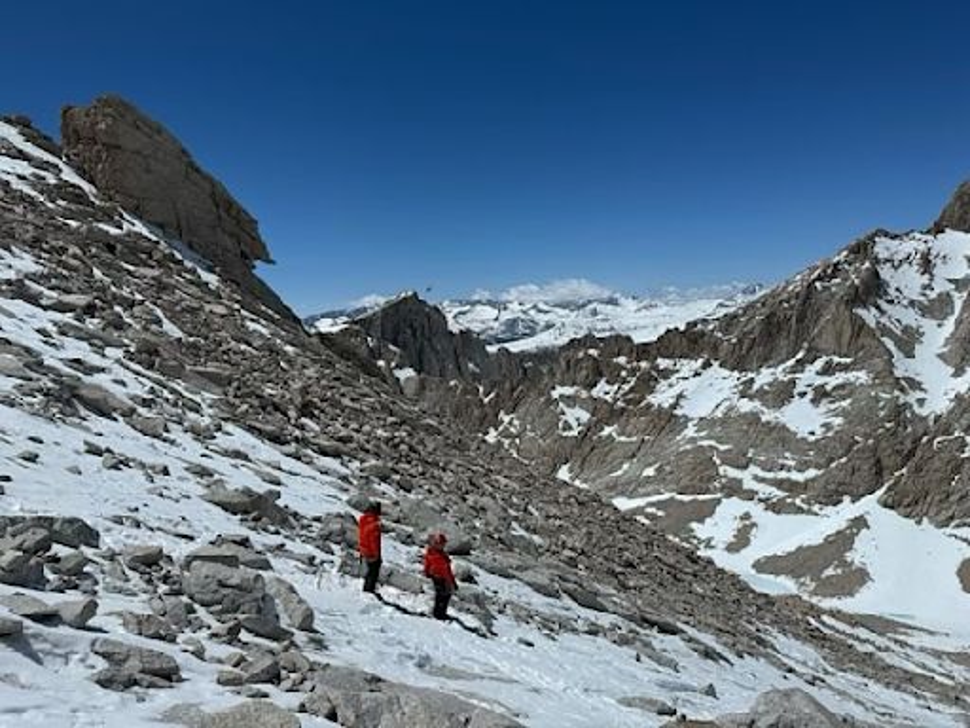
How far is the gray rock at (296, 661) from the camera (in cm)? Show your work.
Edge pixels: (279, 661), (309, 661)
Physical size ≈ 36.3 cm
Apparent size = 309 − 279 = 30 px
Focal length ≈ 890 px
Depth = focal length × physical size ÷ apparent size = 890 × 36.3 ÷ 30 = 1076.9 cm
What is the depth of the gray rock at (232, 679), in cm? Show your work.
Edge pixels: (215, 677), (244, 679)
Physical size ≈ 32.0 cm
Apparent size = √((244 − 215)² + (679 − 677)²) = 29 px
Depth = focal length × physical size ÷ apparent size = 890 × 32.0 ÷ 29 = 982.1 cm
